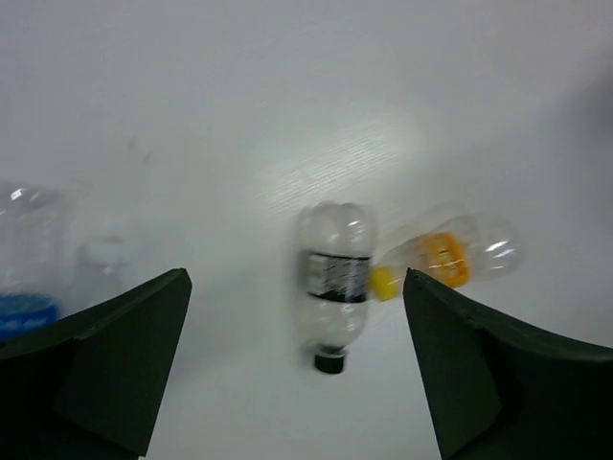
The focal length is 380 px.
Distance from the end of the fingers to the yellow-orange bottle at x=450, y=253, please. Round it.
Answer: From the end effector fingertips to the yellow-orange bottle at x=450, y=253 it is 24 centimeters.
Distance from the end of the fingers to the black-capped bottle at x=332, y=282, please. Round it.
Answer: From the end effector fingertips to the black-capped bottle at x=332, y=282 it is 18 centimeters.
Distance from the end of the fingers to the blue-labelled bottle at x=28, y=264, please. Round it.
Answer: From the end effector fingertips to the blue-labelled bottle at x=28, y=264 it is 28 centimeters.
